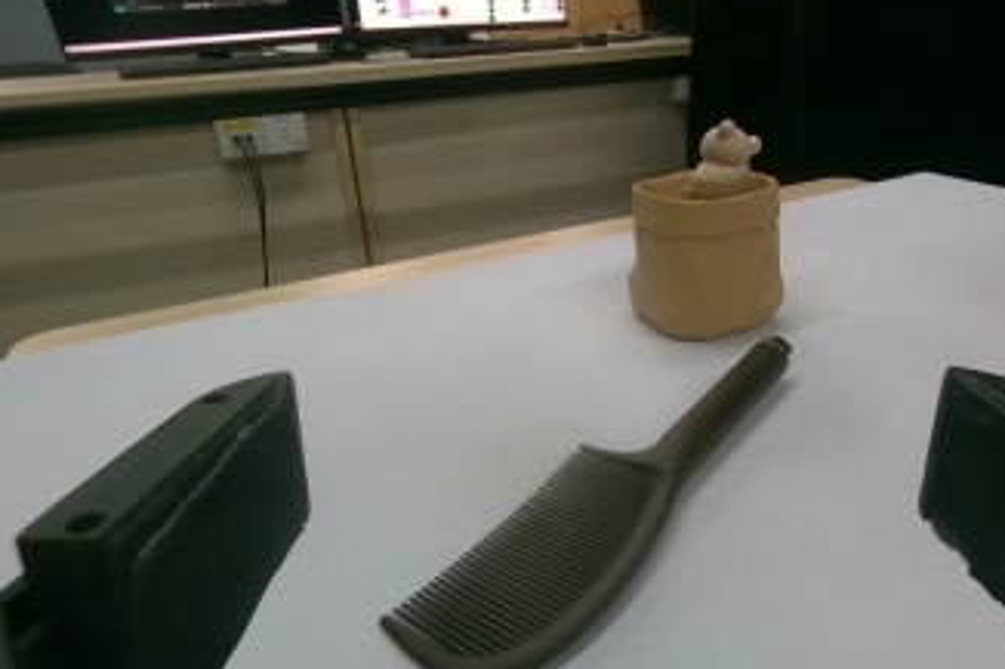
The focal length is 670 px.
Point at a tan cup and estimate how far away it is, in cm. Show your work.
Position in the image: (707, 269)
Endpoints: (636, 255), (778, 255)
Apparent span = 778 - 636 = 142 px
Actual span ≈ 7.5 cm
Depth = focal length × actual span / apparent span = 670 × 7.5 / 142 = 35.4 cm
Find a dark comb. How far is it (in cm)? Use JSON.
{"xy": [504, 611], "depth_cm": 19.7}
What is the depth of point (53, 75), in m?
1.510
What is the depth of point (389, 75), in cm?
139.2
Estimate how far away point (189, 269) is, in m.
1.385
